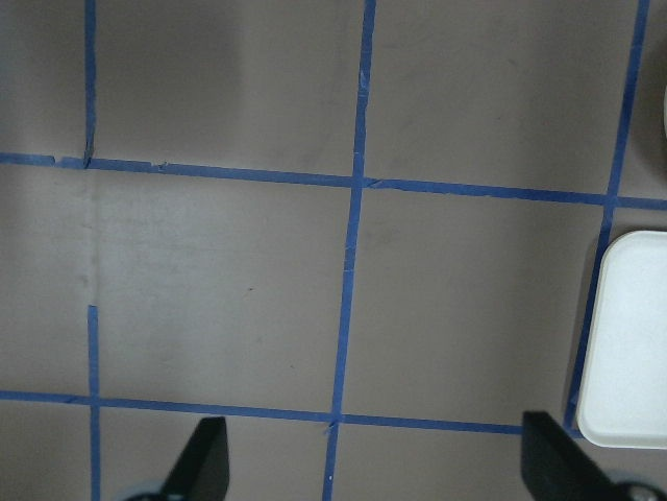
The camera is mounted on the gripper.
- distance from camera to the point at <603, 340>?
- about 480 millimetres
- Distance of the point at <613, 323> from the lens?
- about 477 millimetres
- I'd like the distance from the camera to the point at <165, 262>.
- about 467 millimetres
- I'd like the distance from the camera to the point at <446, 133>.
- about 444 millimetres
